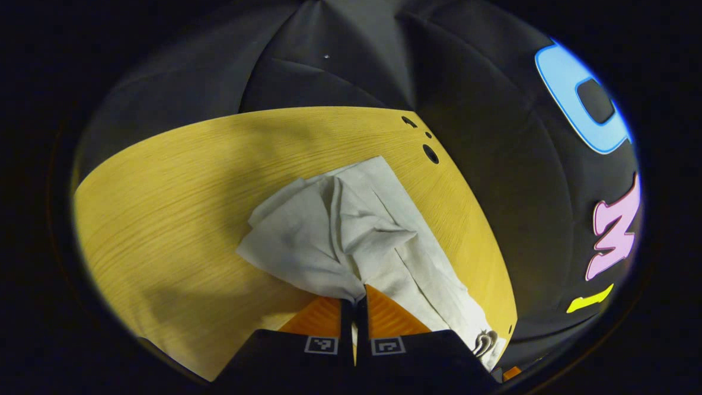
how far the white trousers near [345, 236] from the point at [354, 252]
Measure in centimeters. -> about 1.6 centimeters
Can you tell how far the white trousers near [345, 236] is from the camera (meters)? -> about 0.147 meters
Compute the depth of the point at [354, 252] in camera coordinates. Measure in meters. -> about 0.142 meters
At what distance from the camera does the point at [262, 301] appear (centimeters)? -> about 10.0 centimeters
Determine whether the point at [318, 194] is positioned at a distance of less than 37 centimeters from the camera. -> yep
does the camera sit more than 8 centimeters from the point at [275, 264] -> yep
